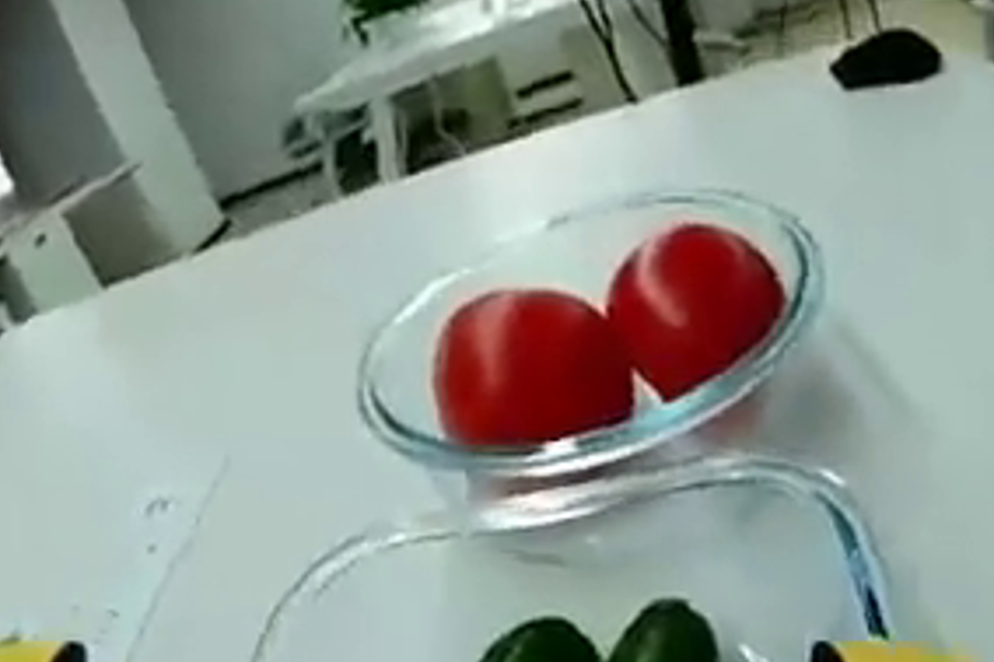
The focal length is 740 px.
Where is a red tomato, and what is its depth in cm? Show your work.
Pixel: (533, 366)
Edge pixels: (435, 367), (631, 367)
Span in pixels = 631 − 435 = 196 px
Actual span ≈ 6.6 cm
Distance from the camera = focal length × actual span / span in pixels = 740 × 6.6 / 196 = 24.9 cm
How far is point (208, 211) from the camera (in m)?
4.151
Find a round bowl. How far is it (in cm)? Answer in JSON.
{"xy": [572, 250], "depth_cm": 32.1}
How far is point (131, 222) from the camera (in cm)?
357.5
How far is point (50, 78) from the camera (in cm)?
343.3
